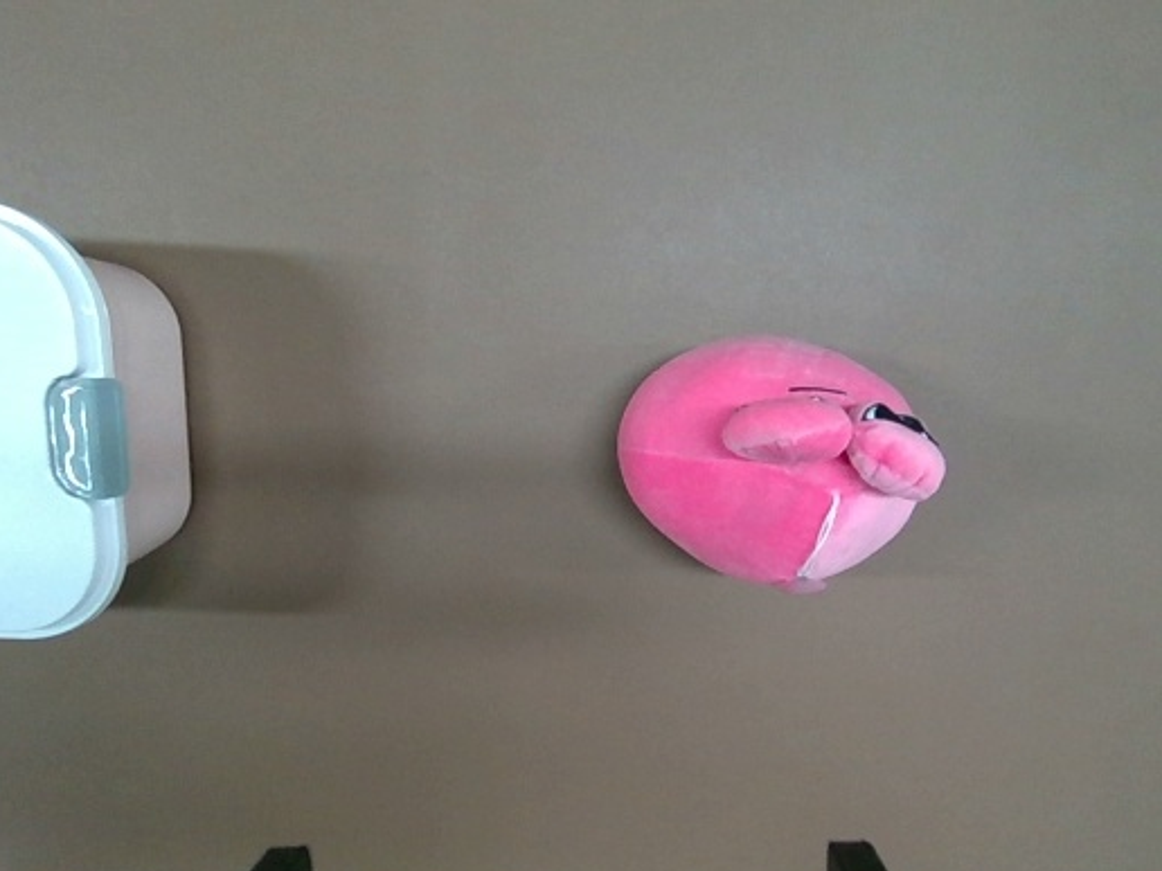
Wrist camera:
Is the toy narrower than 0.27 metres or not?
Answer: Yes
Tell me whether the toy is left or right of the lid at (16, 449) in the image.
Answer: Right
